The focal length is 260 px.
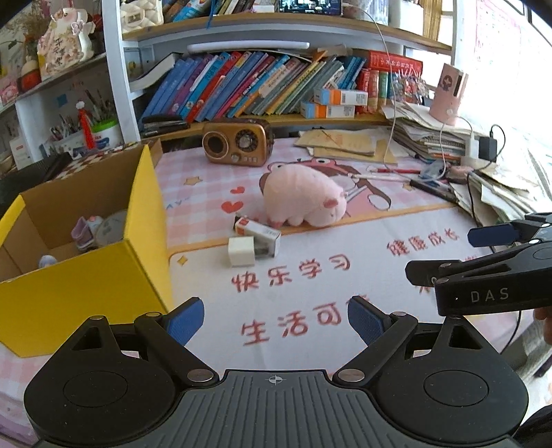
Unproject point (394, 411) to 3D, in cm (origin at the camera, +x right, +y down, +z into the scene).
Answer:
(2.6, 3.9, 4.4)

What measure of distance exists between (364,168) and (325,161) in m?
0.081

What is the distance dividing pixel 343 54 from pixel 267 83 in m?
0.269

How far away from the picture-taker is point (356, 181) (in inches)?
17.55

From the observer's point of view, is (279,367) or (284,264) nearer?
(279,367)

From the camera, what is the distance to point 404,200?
398 millimetres

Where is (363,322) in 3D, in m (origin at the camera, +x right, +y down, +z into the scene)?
(0.042, 0.041, 0.117)

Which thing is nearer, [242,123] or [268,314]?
[268,314]

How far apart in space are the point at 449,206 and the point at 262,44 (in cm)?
56.2

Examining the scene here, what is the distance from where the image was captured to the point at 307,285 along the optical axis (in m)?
0.274

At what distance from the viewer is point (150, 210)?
9.93 inches

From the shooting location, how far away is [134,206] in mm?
188

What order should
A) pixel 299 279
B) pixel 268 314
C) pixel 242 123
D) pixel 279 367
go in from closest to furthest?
pixel 279 367 < pixel 268 314 < pixel 299 279 < pixel 242 123

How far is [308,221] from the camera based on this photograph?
12.98 inches

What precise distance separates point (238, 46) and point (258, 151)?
12.50 inches

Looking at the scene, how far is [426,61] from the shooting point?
2.159 feet

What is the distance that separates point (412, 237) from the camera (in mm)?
328

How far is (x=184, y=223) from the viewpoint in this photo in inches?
14.17

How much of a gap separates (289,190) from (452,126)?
524mm

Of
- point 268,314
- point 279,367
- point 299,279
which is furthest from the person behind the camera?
point 299,279

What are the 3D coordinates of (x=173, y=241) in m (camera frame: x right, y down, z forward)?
(-0.140, 0.005, 0.329)

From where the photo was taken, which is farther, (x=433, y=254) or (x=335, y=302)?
(x=433, y=254)

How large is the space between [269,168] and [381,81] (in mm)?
551
